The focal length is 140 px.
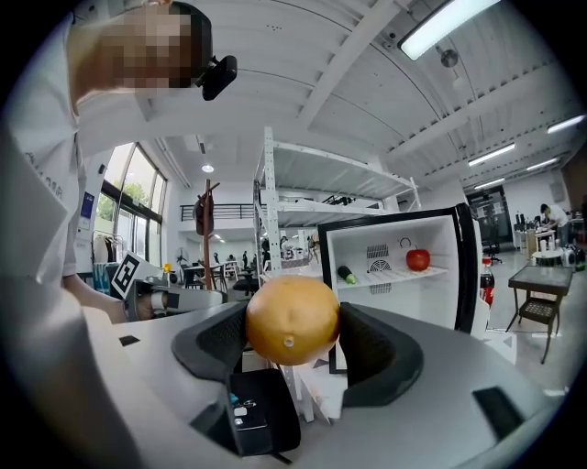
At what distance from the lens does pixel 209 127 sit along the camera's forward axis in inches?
47.28

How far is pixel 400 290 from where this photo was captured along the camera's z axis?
0.457 m

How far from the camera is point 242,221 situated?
20.189 feet

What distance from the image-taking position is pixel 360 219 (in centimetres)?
33.8

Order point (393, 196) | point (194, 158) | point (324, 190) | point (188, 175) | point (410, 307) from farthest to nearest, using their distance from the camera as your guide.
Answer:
point (188, 175) → point (194, 158) → point (393, 196) → point (324, 190) → point (410, 307)

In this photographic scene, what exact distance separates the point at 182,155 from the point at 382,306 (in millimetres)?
6313

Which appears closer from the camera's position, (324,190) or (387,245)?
(387,245)

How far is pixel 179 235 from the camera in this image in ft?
17.344

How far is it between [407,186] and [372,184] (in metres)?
0.534

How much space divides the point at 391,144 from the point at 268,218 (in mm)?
2761

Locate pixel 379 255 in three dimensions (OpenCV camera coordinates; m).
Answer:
(0.335, 0.080, 0.495)

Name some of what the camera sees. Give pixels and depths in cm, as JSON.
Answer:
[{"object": "orange", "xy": [292, 321], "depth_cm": 8.0}]

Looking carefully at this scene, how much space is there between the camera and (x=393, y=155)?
211.8cm

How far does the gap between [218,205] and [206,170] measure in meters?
1.651

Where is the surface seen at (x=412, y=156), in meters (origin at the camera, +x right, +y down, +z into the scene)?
(2.464, -1.648, 2.142)

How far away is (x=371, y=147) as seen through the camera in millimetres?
2072

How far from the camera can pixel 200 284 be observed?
267.1cm

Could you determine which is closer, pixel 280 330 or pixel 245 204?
pixel 280 330
